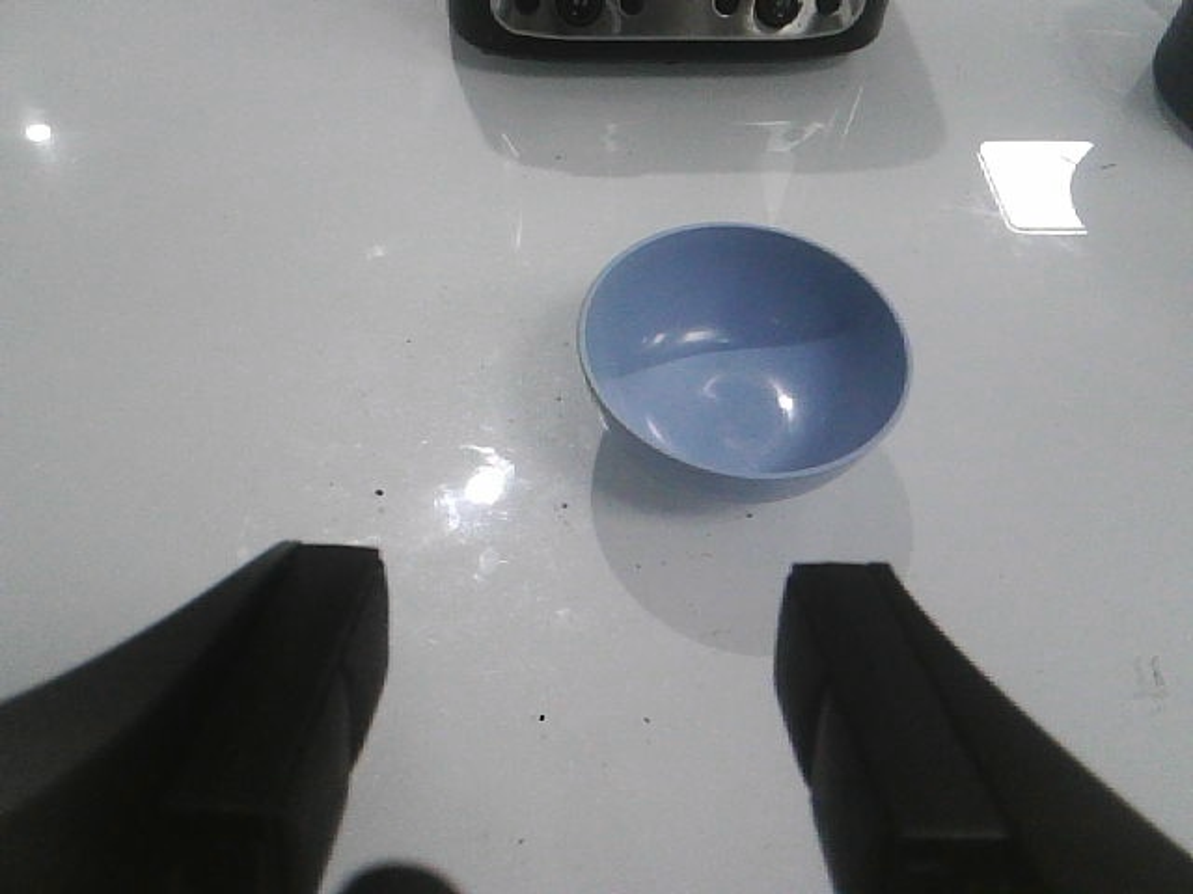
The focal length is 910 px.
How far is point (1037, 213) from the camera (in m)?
0.507
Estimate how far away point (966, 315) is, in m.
0.460
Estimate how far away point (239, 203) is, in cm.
48.5
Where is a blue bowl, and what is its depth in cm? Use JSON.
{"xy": [742, 354], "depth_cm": 43.3}
